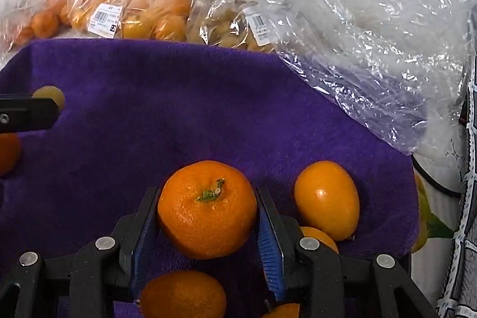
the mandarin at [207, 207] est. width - 39 millimeters
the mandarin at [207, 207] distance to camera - 93 millimeters
